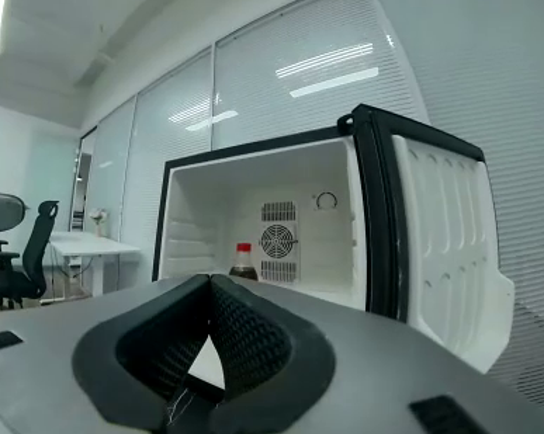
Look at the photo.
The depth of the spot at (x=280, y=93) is 1030 millimetres.
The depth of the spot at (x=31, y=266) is 1050 millimetres.
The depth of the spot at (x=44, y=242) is 1086 millimetres.
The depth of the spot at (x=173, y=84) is 1412 millimetres.
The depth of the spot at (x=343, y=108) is 906 millimetres.
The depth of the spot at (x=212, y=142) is 1218 millimetres.
